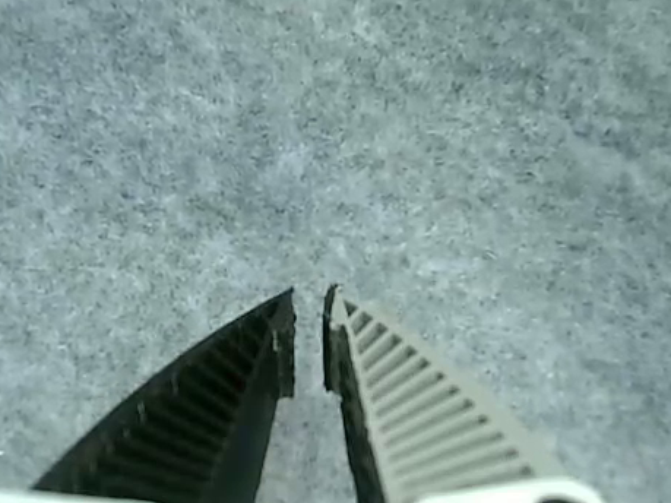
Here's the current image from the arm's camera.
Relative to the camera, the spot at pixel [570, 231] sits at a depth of 6 in.
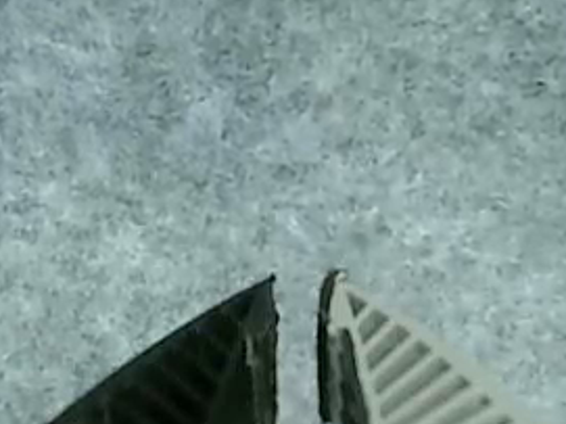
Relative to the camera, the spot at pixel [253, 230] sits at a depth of 6 in.
